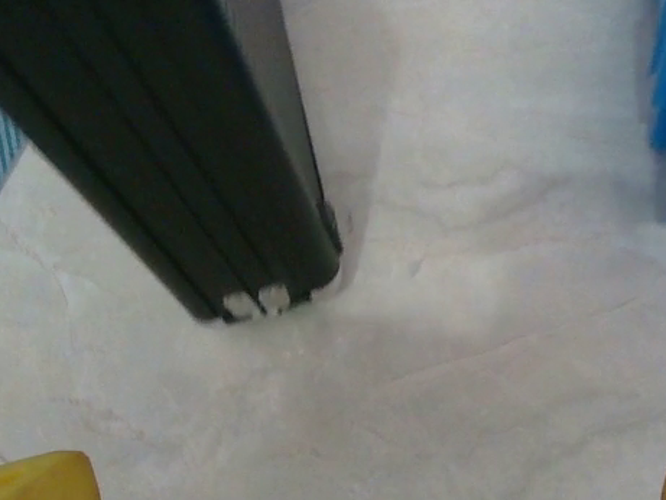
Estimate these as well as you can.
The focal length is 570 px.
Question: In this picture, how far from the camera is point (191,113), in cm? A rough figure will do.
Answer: 16 cm

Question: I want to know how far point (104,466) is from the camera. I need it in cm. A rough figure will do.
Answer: 23 cm

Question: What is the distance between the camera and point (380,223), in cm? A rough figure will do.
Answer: 27 cm

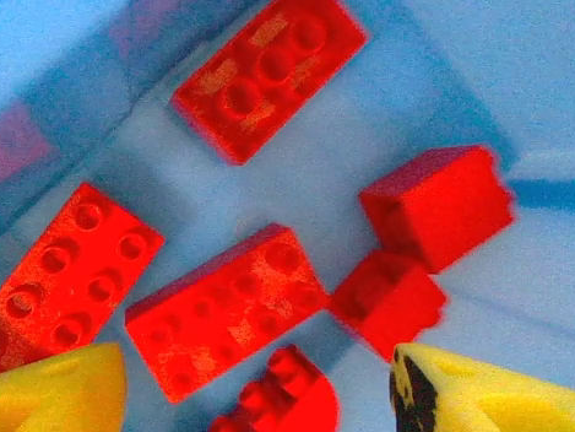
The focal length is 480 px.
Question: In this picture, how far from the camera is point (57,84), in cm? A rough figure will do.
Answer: 7 cm

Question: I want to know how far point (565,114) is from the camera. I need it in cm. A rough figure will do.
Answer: 18 cm

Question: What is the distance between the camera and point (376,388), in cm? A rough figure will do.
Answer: 17 cm

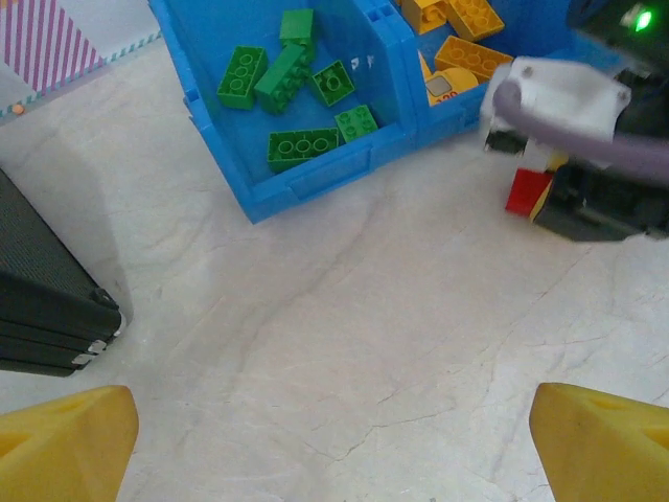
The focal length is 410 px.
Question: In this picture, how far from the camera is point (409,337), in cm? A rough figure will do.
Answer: 32 cm

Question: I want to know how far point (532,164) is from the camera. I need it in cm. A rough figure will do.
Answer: 35 cm

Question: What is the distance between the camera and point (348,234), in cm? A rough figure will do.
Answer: 36 cm

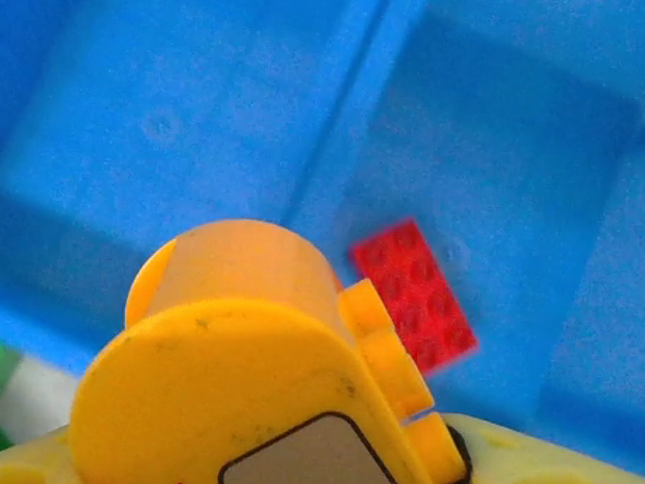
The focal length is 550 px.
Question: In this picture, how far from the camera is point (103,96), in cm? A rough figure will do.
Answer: 26 cm

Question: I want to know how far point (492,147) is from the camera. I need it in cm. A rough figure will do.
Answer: 28 cm

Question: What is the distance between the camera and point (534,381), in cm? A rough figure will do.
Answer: 27 cm

